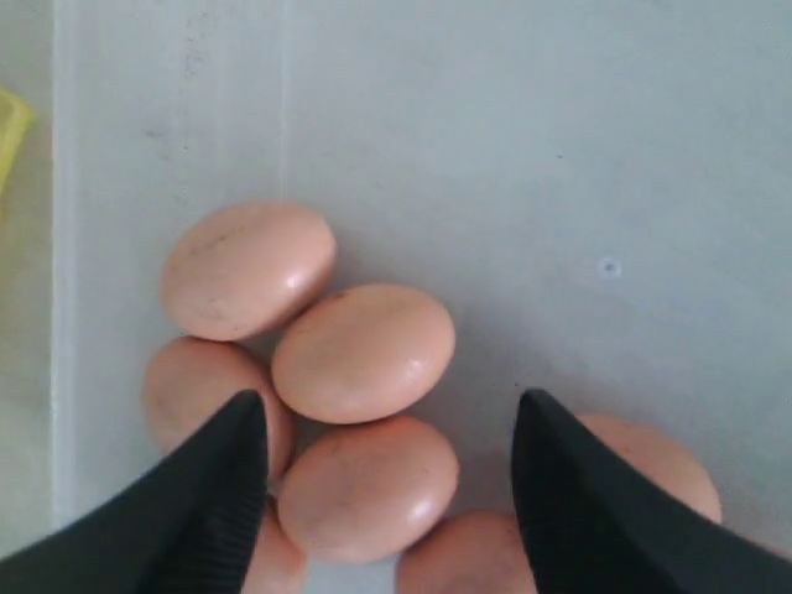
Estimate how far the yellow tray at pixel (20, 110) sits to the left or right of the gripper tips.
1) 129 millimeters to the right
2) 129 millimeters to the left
2)
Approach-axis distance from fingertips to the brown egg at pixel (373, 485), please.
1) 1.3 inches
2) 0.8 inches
1)
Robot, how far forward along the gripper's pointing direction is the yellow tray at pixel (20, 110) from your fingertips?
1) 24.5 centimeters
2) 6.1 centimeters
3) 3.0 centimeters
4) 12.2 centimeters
4)
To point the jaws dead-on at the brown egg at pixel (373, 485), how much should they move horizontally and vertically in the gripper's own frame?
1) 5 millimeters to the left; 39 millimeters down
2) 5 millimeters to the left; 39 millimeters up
1)
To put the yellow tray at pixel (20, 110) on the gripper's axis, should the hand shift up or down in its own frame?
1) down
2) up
2)
